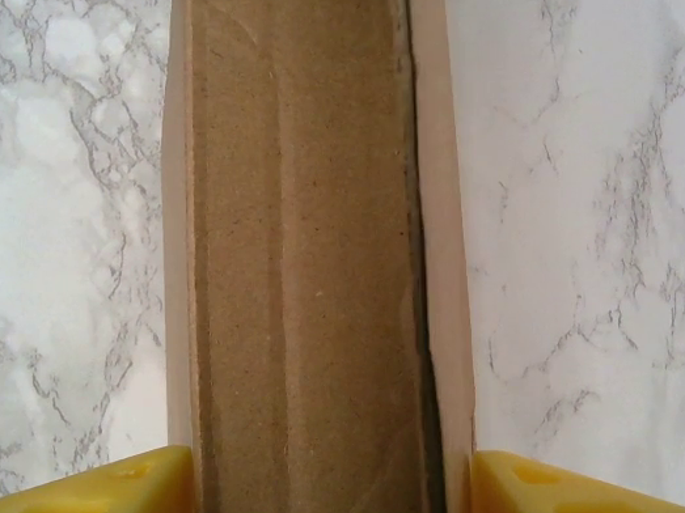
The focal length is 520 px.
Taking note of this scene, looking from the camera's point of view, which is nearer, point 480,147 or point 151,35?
point 151,35

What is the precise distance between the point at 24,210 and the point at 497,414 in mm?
254

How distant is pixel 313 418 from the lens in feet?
0.27

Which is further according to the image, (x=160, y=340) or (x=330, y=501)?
(x=160, y=340)

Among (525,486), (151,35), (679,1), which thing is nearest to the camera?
(525,486)

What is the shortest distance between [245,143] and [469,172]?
0.23m

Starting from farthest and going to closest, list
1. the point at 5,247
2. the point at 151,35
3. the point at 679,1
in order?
1. the point at 679,1
2. the point at 151,35
3. the point at 5,247

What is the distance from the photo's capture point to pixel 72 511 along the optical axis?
68mm

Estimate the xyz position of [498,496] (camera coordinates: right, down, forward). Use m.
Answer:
(0.023, 0.035, 0.075)

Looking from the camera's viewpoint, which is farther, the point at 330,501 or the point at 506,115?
the point at 506,115

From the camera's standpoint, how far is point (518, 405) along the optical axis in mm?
282

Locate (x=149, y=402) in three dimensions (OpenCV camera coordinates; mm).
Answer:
(-86, 66, 226)

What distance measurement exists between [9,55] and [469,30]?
243 millimetres

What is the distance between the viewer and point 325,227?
0.09 meters

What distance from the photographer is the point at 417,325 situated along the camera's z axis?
3.42 inches

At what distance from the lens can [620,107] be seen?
0.34 metres

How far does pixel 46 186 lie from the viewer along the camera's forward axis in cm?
22.7

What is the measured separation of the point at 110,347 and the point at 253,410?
0.17 meters

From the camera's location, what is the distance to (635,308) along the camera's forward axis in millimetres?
317

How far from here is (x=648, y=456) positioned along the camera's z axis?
0.996ft

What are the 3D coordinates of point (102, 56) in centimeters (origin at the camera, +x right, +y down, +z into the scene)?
(-11.4, -9.5, 24.3)

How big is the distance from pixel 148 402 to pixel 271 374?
16.9 centimetres

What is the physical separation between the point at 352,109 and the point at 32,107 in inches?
7.98
